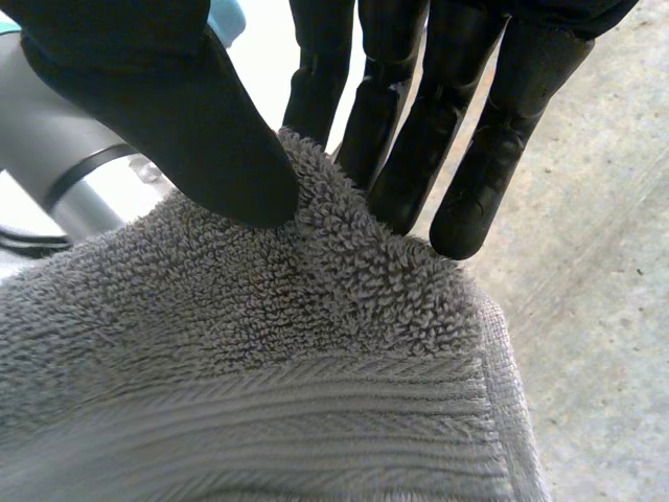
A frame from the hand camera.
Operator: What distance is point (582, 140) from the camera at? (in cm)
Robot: 70.3 cm
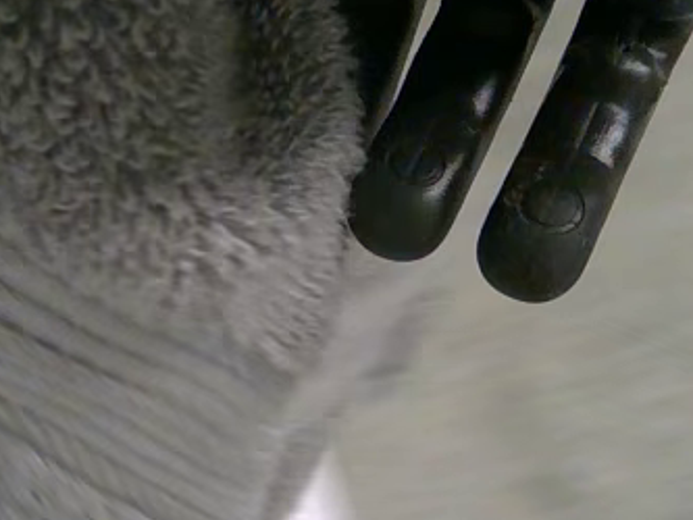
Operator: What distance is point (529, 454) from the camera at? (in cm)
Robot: 60.2 cm
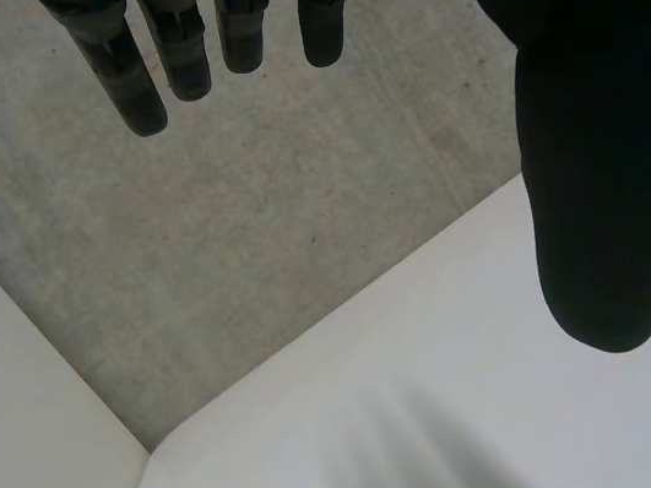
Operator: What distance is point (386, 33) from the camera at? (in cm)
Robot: 66.1 cm
